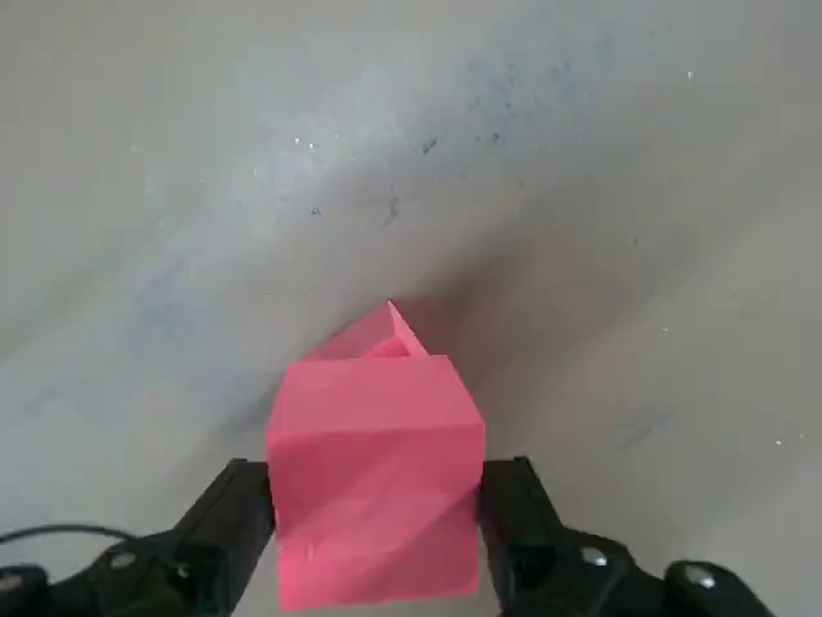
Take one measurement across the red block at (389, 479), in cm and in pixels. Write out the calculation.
Physical size: about 5.7 cm
Opposite edges: (272, 487), (481, 474)
Apparent size = sqrt((481 - 272)^2 + (487 - 474)^2) = 209 px
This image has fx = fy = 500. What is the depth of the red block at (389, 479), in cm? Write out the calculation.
Distance = focal length * physical size / apparent size = 500 * 5.7 / 209 = 13.6 cm
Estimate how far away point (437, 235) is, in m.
0.246
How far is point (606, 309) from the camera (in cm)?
25.9
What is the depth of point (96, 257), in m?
0.239
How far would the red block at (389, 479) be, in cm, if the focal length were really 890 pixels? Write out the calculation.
Distance = focal length * physical size / apparent size = 890 * 5.7 / 209 = 24.3 cm
